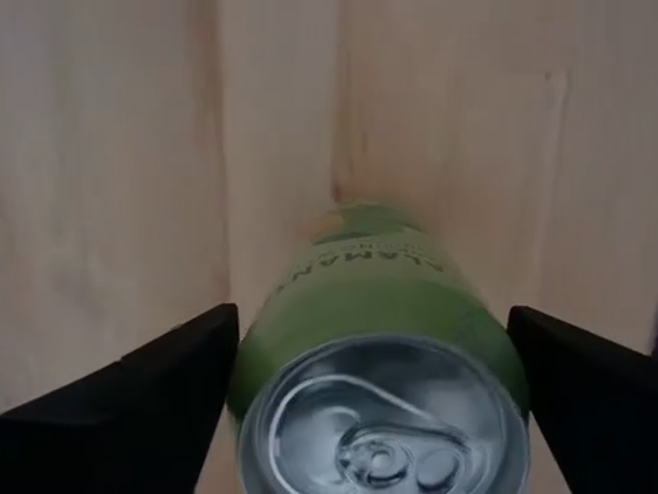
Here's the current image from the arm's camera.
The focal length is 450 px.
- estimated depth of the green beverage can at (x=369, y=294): 85 mm
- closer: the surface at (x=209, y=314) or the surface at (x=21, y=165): The surface at (x=209, y=314)
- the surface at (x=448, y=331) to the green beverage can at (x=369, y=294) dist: 16 mm
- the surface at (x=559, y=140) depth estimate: 183 mm
